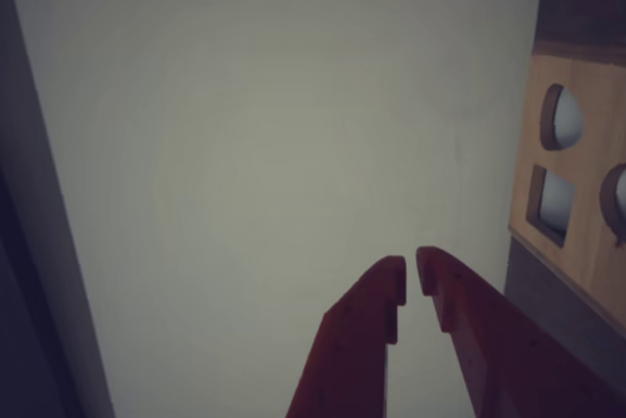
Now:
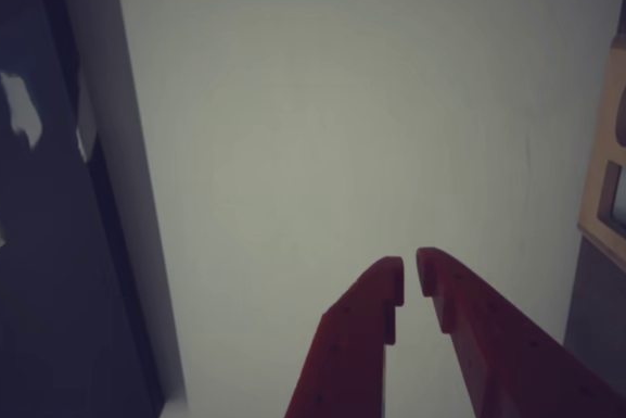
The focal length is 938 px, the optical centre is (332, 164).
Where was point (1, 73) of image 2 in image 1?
out of view
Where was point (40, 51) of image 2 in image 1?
out of view
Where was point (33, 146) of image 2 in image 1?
out of view
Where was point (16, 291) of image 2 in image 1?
out of view
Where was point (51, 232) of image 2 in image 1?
out of view
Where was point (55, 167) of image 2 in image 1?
out of view
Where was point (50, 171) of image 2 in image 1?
out of view
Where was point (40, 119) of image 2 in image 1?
out of view
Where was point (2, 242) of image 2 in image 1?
out of view
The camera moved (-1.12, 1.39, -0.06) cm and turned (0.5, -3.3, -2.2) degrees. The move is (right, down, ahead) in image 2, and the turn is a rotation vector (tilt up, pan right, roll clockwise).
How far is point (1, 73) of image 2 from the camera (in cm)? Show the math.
In image 1: out of view, so can't triangulate
Depth ≈ 61.5 cm
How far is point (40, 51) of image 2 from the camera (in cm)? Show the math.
In image 1: out of view, so can't triangulate
Depth ≈ 60.7 cm
